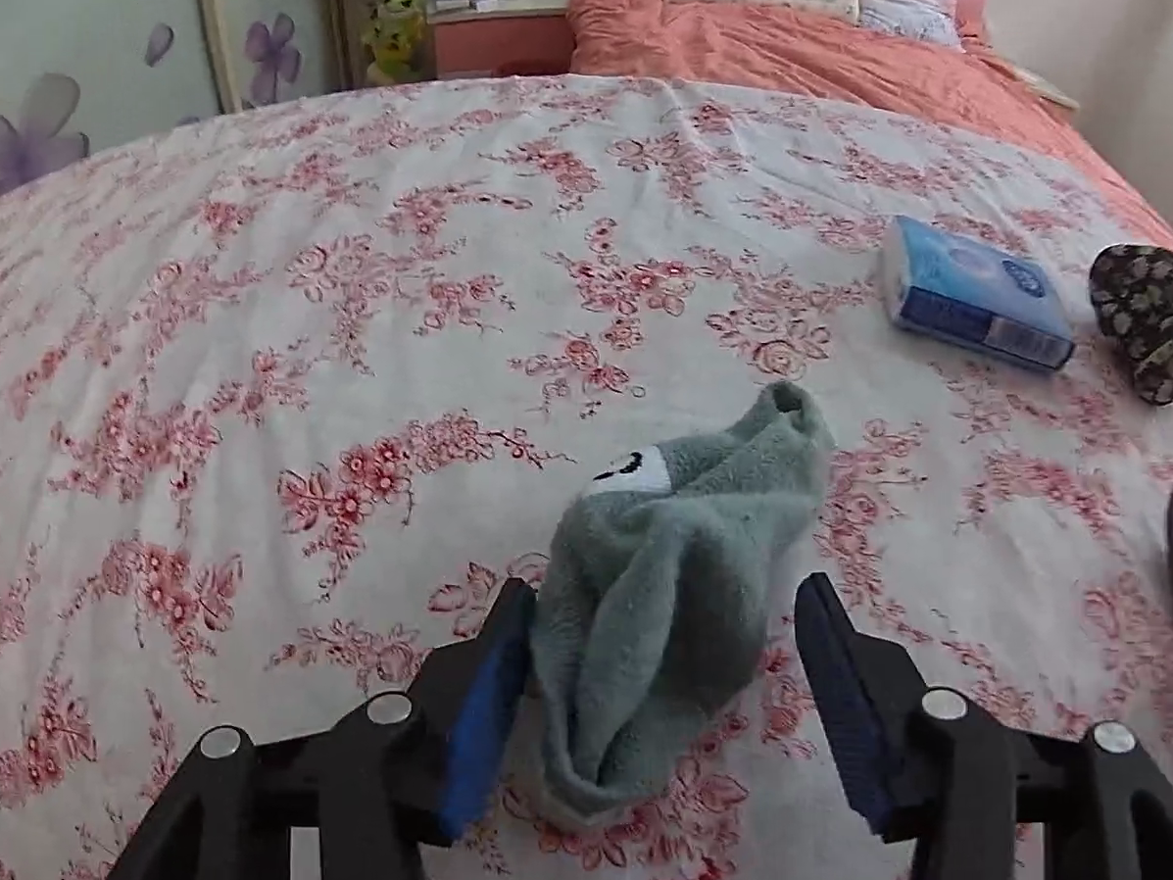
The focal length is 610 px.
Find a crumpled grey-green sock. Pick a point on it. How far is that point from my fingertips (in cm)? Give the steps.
Where the fingertips would meet: at (667, 598), depth ≈ 13.1 cm
Crumpled grey-green sock: at (660, 508), depth ≈ 10.3 cm
Forward = object depth − fingertip depth = 10.3 − 13.1 = -2.8 cm
Right of the fingertips ≈ -0.1 cm
Down from the fingertips ≈ -2.3 cm
Total distance = √(forward² + right² + down²) = √((-2.8)² + (-0.1)² + (-2.3)²) = 3.6 cm
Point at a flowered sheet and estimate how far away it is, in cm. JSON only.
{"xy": [278, 389], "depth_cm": 15.6}
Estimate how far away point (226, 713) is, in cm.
9.9
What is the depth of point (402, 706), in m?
0.07
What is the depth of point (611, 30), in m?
1.19
